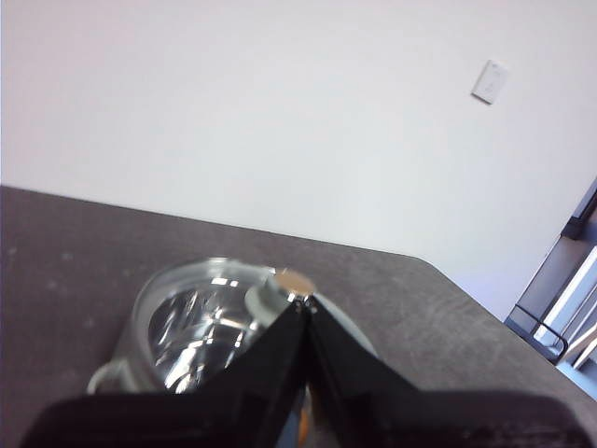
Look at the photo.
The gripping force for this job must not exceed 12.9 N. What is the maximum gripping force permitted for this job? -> The maximum permitted gripping force is 12.9 N.
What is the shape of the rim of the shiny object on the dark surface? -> Round
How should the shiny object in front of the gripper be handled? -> It should be gripped gently but securely and set down slowly to avoid scratching or breaking it.
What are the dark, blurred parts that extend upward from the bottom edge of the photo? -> The gripper's fingers
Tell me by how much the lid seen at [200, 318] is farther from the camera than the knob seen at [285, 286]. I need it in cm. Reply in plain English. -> Looks like 6 centimeters.
